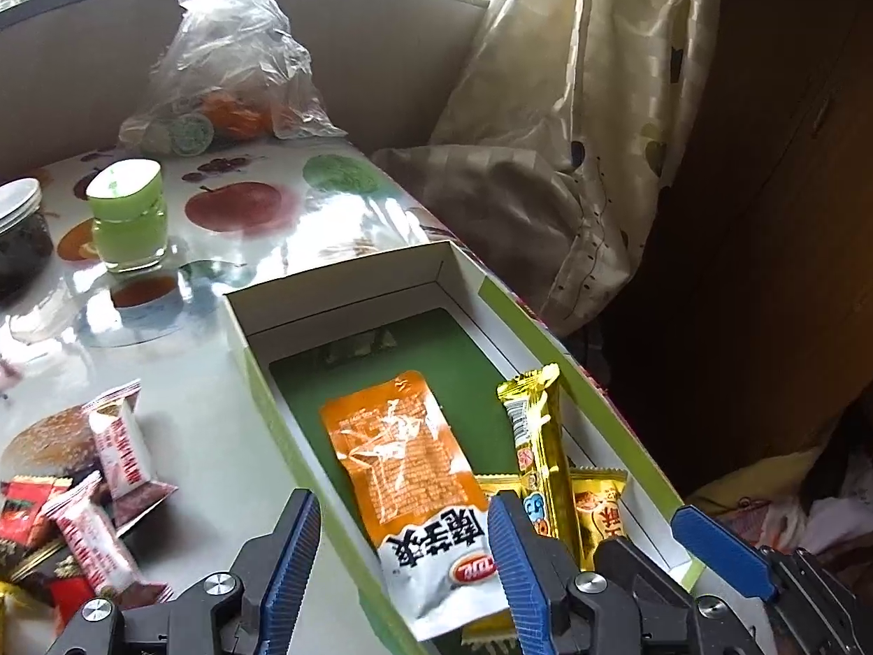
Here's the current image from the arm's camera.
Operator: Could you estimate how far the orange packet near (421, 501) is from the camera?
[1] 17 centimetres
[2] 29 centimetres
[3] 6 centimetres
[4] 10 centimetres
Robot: 1
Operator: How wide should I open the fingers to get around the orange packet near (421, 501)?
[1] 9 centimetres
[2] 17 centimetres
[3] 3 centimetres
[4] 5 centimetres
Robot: 4
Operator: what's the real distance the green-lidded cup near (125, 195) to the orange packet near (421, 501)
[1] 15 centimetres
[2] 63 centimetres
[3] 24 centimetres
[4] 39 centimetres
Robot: 3
